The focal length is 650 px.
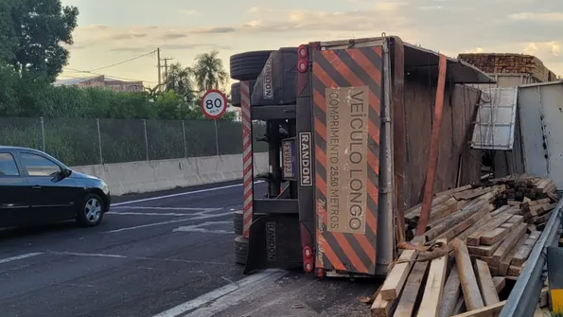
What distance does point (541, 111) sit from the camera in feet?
40.4

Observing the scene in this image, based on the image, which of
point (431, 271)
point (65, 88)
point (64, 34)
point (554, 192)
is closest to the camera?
point (431, 271)

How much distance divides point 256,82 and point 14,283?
3579 millimetres

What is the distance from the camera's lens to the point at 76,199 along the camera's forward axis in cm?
1156

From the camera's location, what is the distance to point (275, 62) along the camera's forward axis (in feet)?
23.8

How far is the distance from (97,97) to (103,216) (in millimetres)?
23343

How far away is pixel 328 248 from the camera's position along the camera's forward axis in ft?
22.4

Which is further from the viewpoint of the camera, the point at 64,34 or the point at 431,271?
the point at 64,34

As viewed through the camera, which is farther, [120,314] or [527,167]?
[527,167]

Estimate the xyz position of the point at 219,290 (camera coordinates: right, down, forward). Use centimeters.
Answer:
(-64, 138, 689)

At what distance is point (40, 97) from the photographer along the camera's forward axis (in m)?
27.0

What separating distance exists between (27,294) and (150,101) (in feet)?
104

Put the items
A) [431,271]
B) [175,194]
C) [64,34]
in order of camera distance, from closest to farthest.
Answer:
1. [431,271]
2. [175,194]
3. [64,34]

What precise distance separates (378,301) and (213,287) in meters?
2.82

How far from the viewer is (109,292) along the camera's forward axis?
6.99 m

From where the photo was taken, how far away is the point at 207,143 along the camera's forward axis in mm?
23811

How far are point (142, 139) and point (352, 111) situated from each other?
15238 mm

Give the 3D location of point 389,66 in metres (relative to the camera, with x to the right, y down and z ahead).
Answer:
(1.11, -0.94, 6.60)

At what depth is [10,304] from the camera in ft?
21.9

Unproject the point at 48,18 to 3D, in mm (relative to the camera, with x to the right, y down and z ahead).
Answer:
(-15043, -9090, 42865)

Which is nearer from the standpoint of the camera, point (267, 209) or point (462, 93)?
point (267, 209)

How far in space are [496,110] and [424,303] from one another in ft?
29.0

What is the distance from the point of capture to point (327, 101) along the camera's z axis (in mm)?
6818
